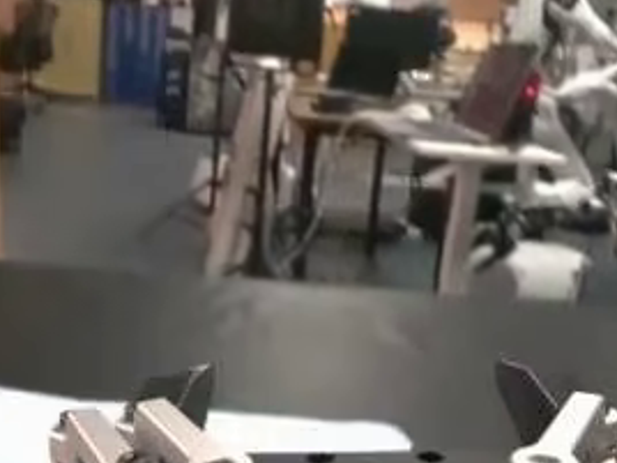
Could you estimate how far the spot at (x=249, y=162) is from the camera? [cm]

271.3 centimetres

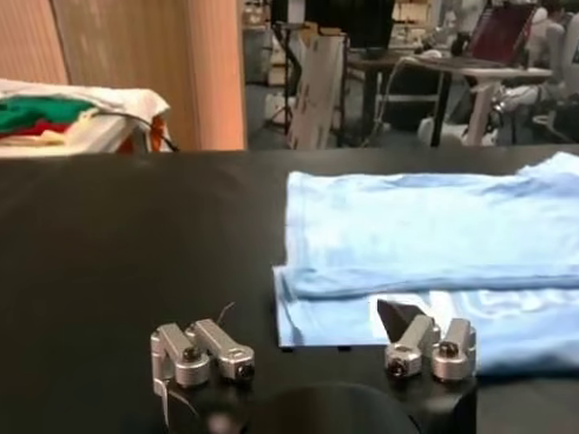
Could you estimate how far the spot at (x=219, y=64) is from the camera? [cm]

148.8 centimetres

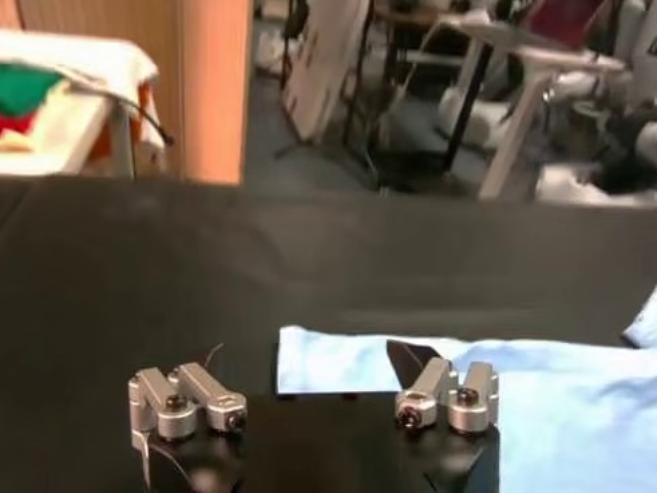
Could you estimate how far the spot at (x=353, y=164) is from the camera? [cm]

245.3 centimetres

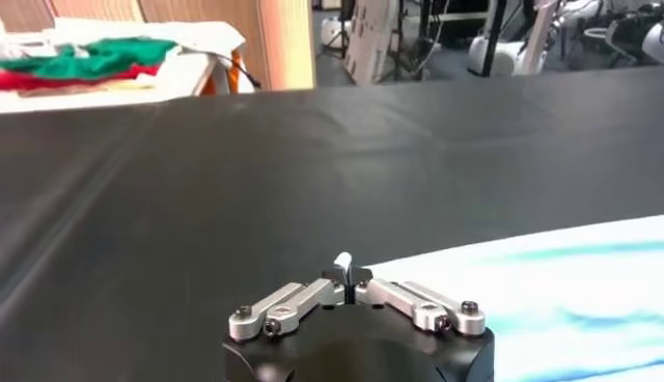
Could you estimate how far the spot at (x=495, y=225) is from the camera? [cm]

27.5 centimetres

